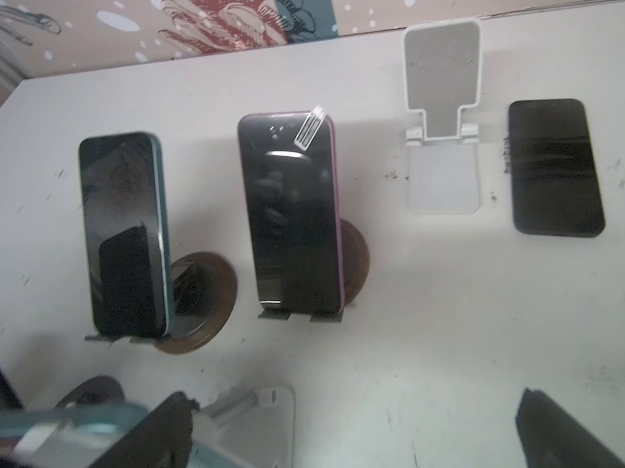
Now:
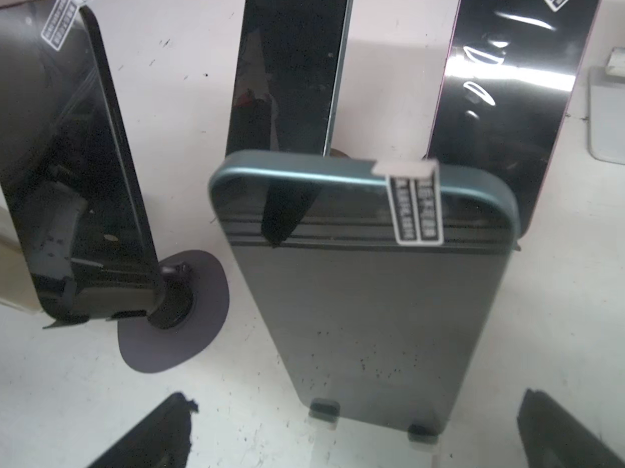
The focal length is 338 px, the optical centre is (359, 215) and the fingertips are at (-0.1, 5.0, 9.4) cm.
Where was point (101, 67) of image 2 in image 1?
out of view
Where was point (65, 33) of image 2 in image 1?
out of view
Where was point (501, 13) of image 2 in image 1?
[272, 152]
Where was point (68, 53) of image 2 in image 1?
out of view
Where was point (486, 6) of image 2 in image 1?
[259, 151]
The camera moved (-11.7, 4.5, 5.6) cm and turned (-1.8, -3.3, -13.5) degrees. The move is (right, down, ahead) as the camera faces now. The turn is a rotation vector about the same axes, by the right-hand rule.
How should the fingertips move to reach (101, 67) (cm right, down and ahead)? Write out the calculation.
In image 1: out of view, so can't triangulate
Estimated depth ≈ 15.6 cm
Right of the camera ≈ -11.9 cm
Down from the camera ≈ -6.4 cm
From the fingertips = (right, down, depth) - fingertips = (-11.9, -6.4, 15.6) - (-0.1, 5.0, 9.4) = (-11.8, -11.4, 6.2) cm
Would the fingertips close on that exact spot? no
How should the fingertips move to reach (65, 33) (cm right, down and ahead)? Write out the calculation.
In image 1: out of view, so can't triangulate
Estimated depth ≈ 15.2 cm
Right of the camera ≈ -13.2 cm
Down from the camera ≈ -7.7 cm
From the fingertips = (right, down, depth) - fingertips = (-13.2, -7.7, 15.2) - (-0.1, 5.0, 9.4) = (-13.1, -12.7, 5.8) cm
Would the fingertips close on that exact spot? no
